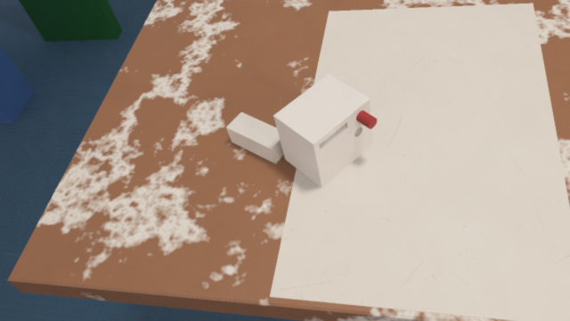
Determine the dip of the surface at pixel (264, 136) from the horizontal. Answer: 0 deg
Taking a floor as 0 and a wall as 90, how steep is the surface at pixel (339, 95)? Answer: 0 deg
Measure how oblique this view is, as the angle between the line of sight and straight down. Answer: 41 deg
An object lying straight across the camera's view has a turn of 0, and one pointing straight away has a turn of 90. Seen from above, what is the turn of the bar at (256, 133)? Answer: 37 deg
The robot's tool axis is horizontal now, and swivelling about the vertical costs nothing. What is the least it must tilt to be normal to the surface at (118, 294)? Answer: 2 deg
